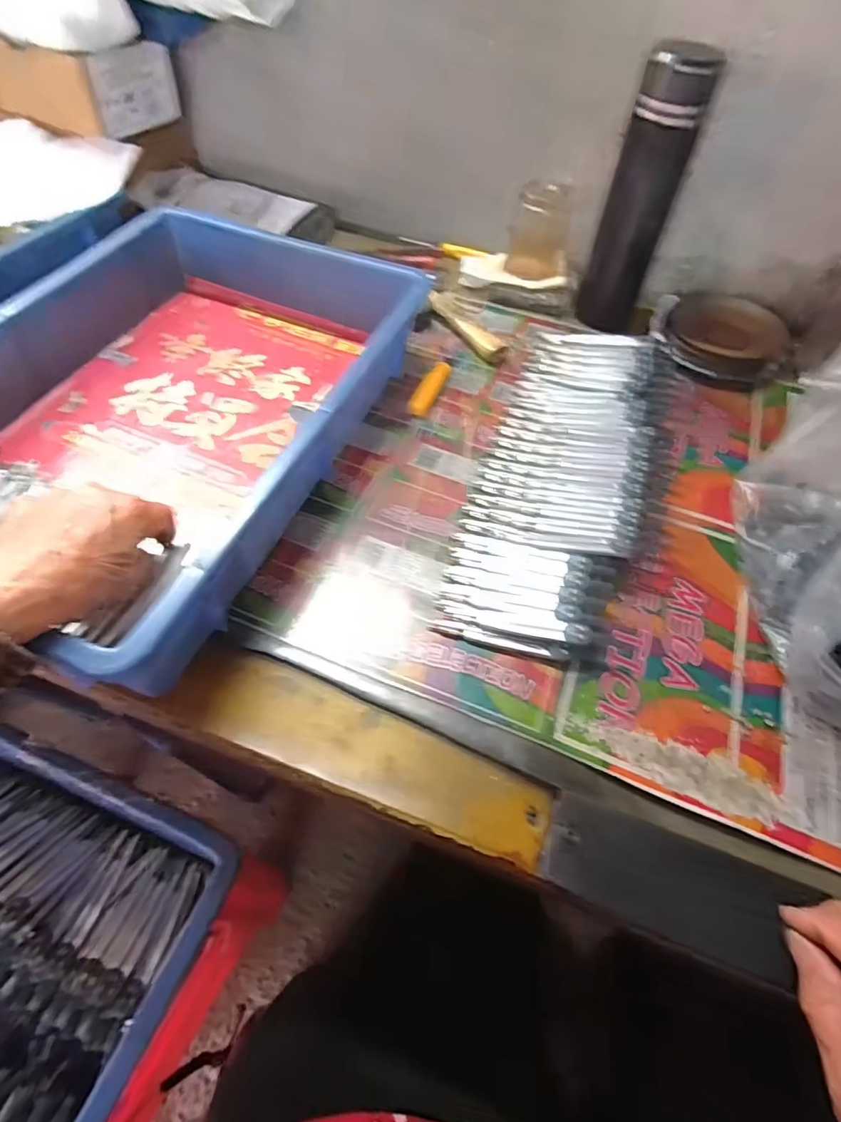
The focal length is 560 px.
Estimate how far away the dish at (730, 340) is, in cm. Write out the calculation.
Endpoints: (657, 308), (789, 360)
Physical size ≈ 15.3 cm
Size in pixels = √((789 − 657)² + (360 − 308)²) = 142 px
Depth = focal length × physical size / size in pixels = 560 × 15.3 / 142 = 60.3 cm
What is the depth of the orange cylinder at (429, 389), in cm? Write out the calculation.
Endpoints: (446, 361), (412, 416)
Physical size ≈ 6.0 cm
Size in pixels = √((446 − 412)² + (416 − 361)²) = 65 px
Depth = focal length × physical size / size in pixels = 560 × 6.0 / 65 = 51.7 cm
